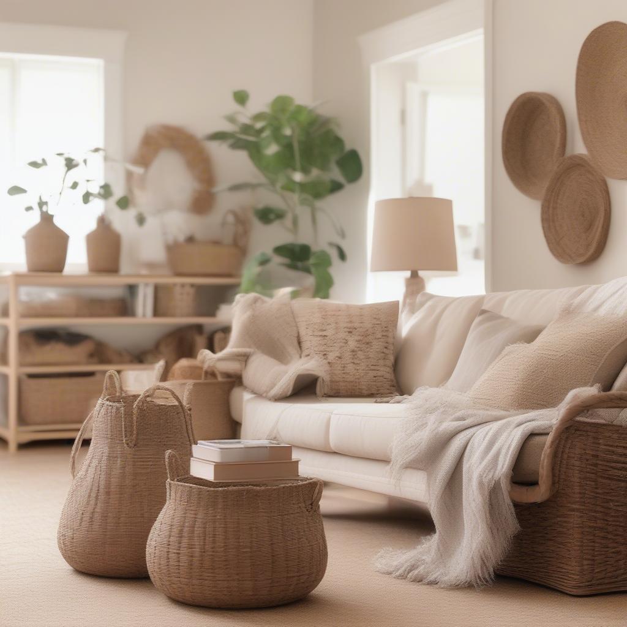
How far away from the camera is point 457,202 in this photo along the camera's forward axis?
6547 millimetres

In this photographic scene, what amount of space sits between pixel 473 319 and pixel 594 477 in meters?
1.34

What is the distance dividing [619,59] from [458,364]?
1.46m

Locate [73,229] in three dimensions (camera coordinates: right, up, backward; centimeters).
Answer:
(-146, 51, -624)

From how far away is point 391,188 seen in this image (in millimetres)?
6074

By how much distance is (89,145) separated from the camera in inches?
247

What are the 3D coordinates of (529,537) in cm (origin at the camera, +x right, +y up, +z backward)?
(59, -61, -280)

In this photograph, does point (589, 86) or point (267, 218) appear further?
point (267, 218)

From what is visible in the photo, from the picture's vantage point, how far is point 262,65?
661cm

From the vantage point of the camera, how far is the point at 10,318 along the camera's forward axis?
5633 millimetres

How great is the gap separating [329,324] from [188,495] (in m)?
1.80

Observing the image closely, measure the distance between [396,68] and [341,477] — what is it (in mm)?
3155

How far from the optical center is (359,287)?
20.3 ft

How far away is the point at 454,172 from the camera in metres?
6.49

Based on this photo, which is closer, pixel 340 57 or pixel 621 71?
pixel 621 71

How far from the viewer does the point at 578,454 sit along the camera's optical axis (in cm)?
267

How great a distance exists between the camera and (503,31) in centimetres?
483

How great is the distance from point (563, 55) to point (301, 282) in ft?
8.25

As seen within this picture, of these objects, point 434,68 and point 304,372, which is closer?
point 304,372

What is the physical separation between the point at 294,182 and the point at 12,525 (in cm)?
306

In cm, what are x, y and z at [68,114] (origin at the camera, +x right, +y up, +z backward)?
(-148, 120, -622)
